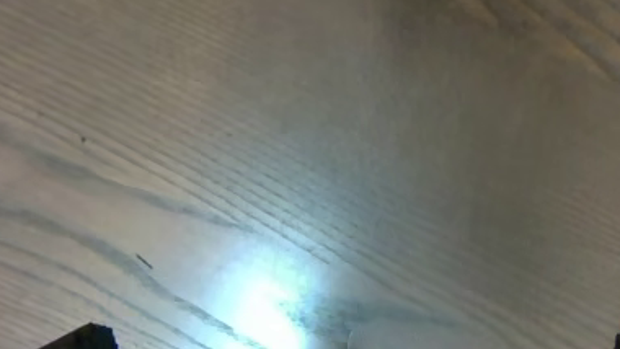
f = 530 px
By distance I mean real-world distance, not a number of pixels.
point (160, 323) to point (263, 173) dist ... 12.3 cm
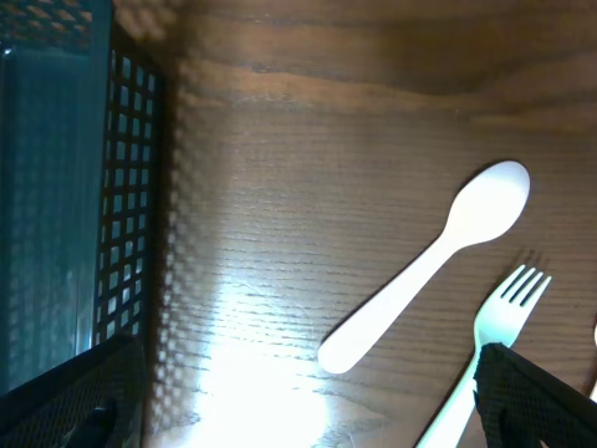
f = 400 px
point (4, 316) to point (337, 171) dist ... 22.6 cm
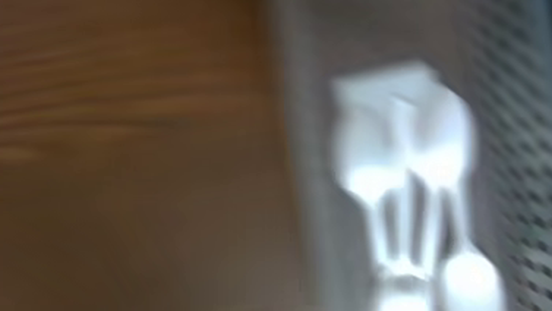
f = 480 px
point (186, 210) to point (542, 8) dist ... 27.2 cm
